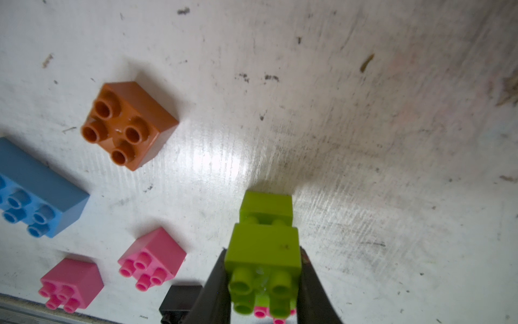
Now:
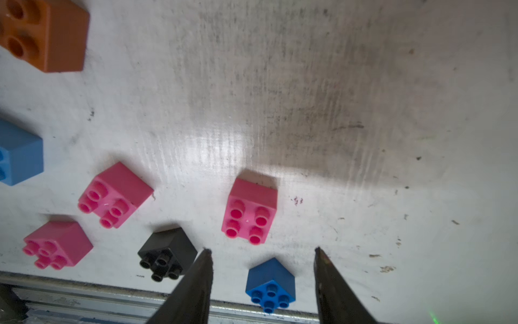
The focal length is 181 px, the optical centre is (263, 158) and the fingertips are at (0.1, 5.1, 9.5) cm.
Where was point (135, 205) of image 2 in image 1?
[172, 273]
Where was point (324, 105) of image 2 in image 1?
[358, 226]
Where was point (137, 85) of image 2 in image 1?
[202, 178]
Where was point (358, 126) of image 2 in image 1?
[381, 244]
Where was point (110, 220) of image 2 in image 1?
[145, 284]
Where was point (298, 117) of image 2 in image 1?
[335, 229]
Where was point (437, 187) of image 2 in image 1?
[431, 295]
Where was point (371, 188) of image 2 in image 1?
[379, 287]
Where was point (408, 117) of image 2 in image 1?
[420, 246]
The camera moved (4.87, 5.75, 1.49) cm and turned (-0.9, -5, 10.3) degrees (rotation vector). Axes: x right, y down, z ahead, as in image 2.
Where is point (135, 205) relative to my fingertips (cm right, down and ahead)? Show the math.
Match in image 1: (172, 273)
Lens distortion: small
Corrected for the turn = (172, 273) rotated by (0.9, 5, -10.3) degrees = (212, 278)
Parallax in x = 212 − 135 = 77 px
Pixels from centre = 212 − 263 = -51 px
Depth = (focal length × move right − pixels from centre × move ahead) / parallax = (181 × 4.87 − (-51) × 1.49) / 77 = (881.47 − (-75.99)) / 77 = 957.46 / 77 = 12.4 cm
Right of the camera ≈ -8.8 cm
Down from the camera ≈ 3.0 cm
Offset = (right, down, depth) − fingertips = (-8.8, 3.0, 12.4) − (0.1, 5.1, 9.5) = (-8.9, -2.1, 2.9) cm
Between the fingers? no
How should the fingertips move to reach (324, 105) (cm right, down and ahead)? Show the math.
Match in image 1: (358, 226)
Lens distortion: small, but non-square pixels can throw off triangulation
Depth by eye ≈ 10.6 cm
Right of the camera ≈ 3.5 cm
Down from the camera ≈ -2.9 cm
Offset = (right, down, depth) − fingertips = (3.5, -2.9, 10.6) − (0.1, 5.1, 9.5) = (3.4, -8.0, 1.1) cm
Between the fingers? no
